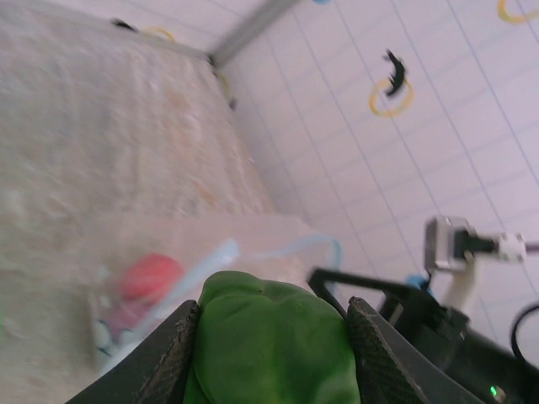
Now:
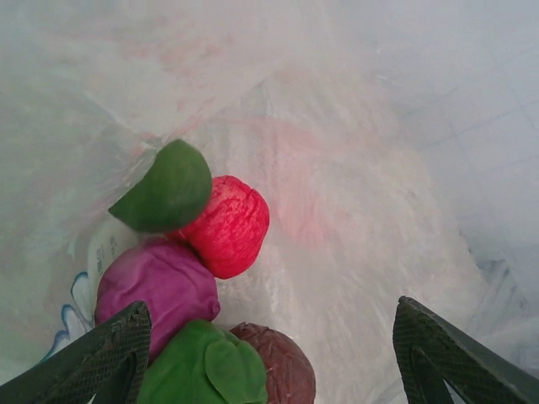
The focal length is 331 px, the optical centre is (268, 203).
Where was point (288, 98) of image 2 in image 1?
[211, 215]
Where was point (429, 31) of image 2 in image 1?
[305, 179]
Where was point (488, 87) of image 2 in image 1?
[338, 219]
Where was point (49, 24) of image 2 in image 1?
[70, 161]
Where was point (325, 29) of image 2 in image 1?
[239, 170]
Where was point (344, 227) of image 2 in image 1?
hidden
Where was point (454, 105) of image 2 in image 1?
[319, 227]
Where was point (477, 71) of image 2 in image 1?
[331, 208]
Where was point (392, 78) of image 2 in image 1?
[281, 203]
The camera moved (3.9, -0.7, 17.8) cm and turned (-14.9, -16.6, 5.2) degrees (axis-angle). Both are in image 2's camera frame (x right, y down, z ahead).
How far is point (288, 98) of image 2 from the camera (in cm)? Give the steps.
In image 1: (211, 215)
Lens distortion: small
With the camera's turn undone = (211, 215) rotated by (14.9, 16.6, -5.2) degrees = (305, 128)
Shift in y = 128 − 98 = 30 px
Pixels from centre = 128 − 203 = -75 px
Depth = (focal length × move down − pixels from centre × move ahead) ÷ shift = (331 × (-0.7) − (-75) × 17.8) ÷ 30 = (-231.7 − (-1335)) ÷ 30 = 1103.3 ÷ 30 = 36.8 cm
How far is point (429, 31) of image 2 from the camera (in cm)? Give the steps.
In image 1: (305, 179)
Lens distortion: small
With the camera's turn undone = (305, 179) rotated by (14.9, 16.6, -5.2) degrees = (407, 74)
Shift in y = 74 − 31 = 43 px
Pixels from centre = 74 − 203 = -129 px
Depth = (focal length × move down − pixels from centre × move ahead) ÷ shift = (331 × (-0.7) − (-129) × 17.8) ÷ 43 = (-231.7 − (-2296.2)) ÷ 43 = 2064.5 ÷ 43 = 48.0 cm
